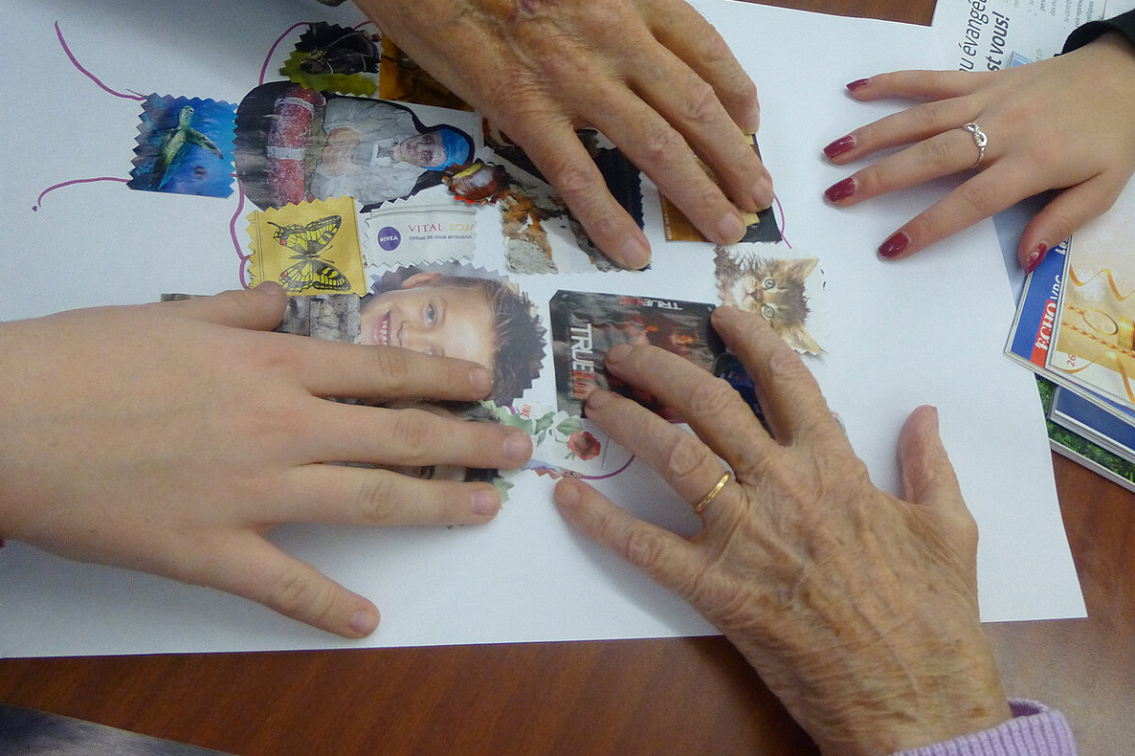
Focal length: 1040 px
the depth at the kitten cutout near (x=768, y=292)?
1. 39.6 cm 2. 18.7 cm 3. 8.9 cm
1. 39.6 cm

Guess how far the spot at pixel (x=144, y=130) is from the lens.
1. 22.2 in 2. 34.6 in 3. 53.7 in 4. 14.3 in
4. 14.3 in

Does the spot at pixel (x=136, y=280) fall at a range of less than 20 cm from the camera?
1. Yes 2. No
2. No

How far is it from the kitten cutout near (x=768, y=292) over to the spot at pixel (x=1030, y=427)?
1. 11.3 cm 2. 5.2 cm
1. 11.3 cm

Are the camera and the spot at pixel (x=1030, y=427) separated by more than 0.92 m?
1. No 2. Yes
1. No

